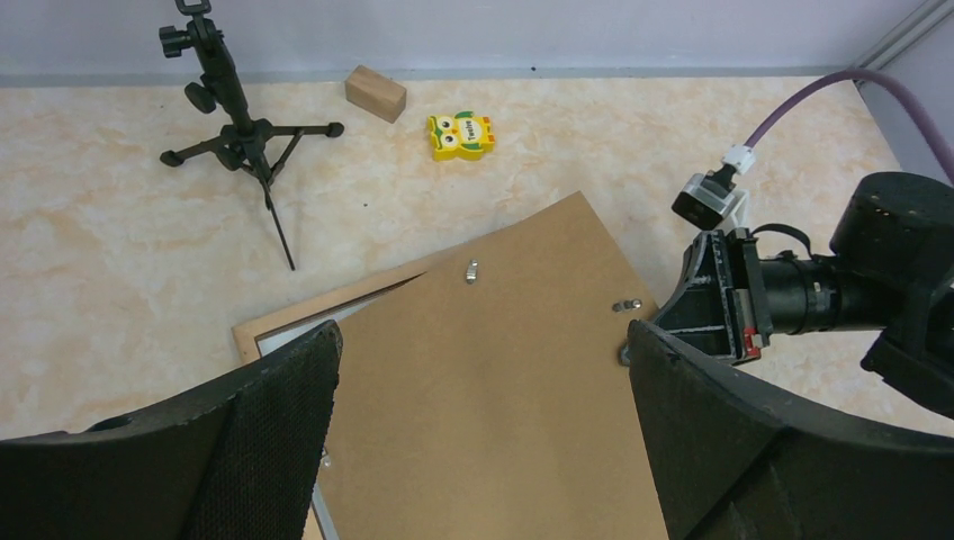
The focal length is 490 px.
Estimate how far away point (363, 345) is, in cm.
39.4
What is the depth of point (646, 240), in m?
0.551
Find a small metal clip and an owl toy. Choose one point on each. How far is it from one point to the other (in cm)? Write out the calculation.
Small metal clip: at (471, 267), depth ≈ 40.1 cm
Owl toy: at (461, 134), depth ≈ 53.4 cm
Offset across the image ≈ 14.7 cm
Depth offset = 53.4 - 40.1 = 13.3 cm
Straight-line distance = sqrt(offset across the image^2 + depth offset^2) = sqrt(14.7^2 + 13.3^2) = 19.8 cm
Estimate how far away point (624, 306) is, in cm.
38.4
